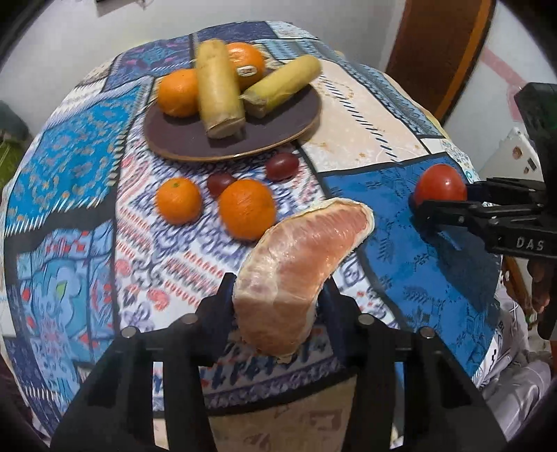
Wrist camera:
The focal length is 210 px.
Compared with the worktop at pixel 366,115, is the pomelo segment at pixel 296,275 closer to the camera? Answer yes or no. yes
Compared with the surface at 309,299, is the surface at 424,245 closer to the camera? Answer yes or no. no
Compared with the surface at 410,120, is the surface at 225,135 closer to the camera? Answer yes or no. yes
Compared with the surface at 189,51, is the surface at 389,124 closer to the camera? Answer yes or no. yes
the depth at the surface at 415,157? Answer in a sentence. The surface at 415,157 sits about 198 mm away.
